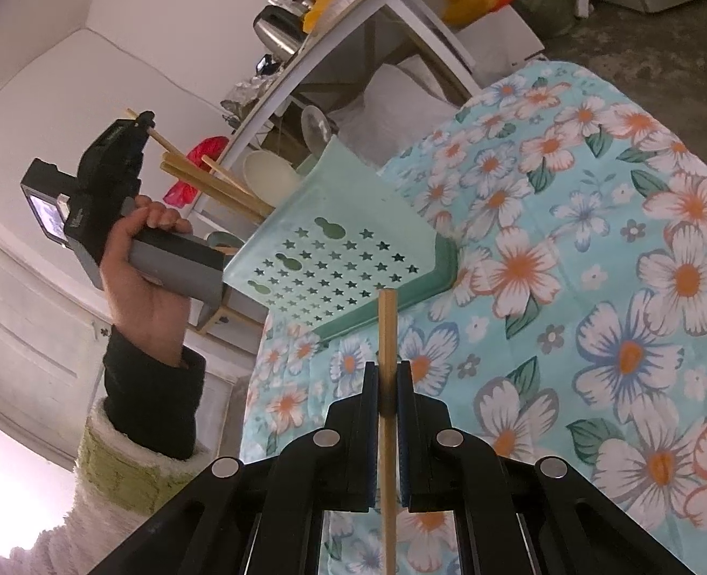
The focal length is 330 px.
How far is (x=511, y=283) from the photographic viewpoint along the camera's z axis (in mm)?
201

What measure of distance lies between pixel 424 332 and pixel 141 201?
245 millimetres

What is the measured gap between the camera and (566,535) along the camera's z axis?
0.131 feet

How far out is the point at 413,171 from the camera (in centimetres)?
38.6

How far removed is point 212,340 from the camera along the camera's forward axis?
156.5 centimetres

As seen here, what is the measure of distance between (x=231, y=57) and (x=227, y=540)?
2460mm

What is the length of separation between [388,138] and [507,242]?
1.232 metres

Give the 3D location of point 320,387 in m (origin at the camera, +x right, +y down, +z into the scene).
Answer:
(-0.034, 0.100, 0.324)

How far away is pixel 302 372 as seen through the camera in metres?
0.362

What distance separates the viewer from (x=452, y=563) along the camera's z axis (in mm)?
132

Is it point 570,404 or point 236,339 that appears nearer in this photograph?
point 570,404

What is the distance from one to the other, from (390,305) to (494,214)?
0.169m

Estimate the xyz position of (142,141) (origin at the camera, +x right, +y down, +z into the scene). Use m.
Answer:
(-0.207, -0.138, 0.249)

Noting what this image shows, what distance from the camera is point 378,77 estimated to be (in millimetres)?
1174

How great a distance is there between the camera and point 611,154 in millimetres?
181

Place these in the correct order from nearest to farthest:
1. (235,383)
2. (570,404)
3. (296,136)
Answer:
(570,404), (296,136), (235,383)

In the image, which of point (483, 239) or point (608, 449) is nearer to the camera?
point (608, 449)

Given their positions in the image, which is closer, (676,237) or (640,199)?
(676,237)

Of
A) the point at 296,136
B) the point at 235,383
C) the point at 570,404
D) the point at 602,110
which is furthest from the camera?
the point at 235,383

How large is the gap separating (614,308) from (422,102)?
1319 millimetres

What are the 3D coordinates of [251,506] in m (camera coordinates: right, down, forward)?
(-0.026, 0.052, 0.065)

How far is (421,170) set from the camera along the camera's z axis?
37.2 cm

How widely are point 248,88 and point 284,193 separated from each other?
2.907 ft
